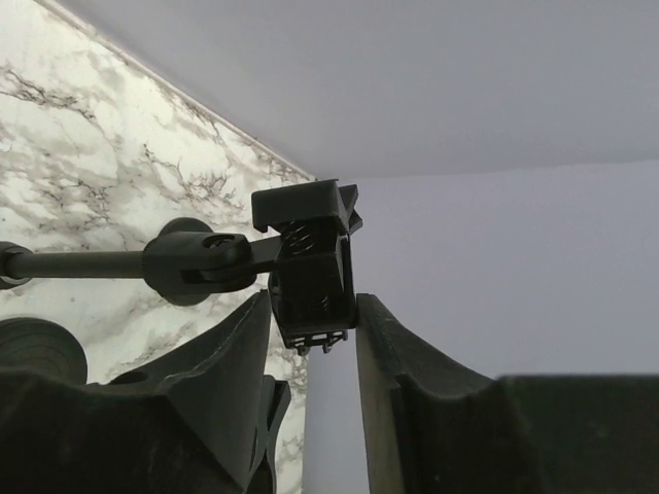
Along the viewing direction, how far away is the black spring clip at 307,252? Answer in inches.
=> Maybe 4.8 in.
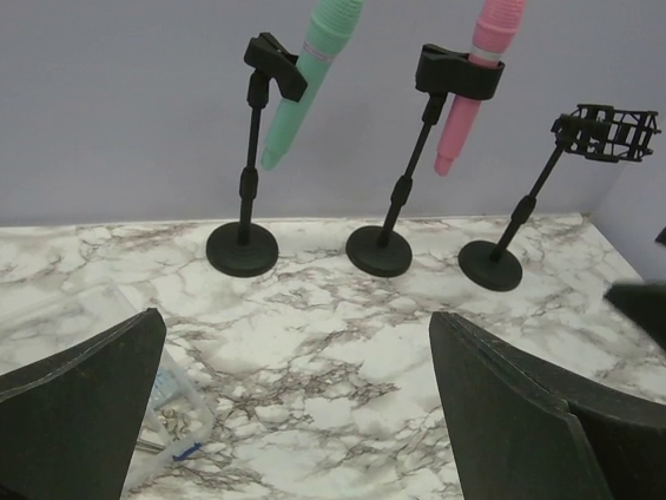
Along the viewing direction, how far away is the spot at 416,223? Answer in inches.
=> Maybe 33.6 in.
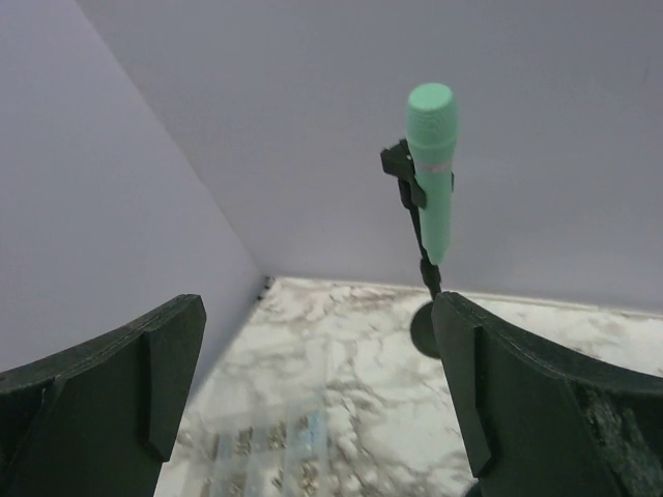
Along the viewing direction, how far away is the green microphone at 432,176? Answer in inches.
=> Maybe 14.9 in.
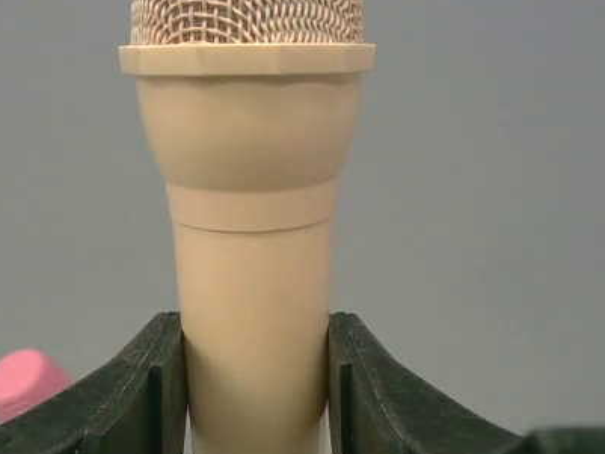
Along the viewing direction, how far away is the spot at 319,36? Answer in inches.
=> Maybe 4.1 in.
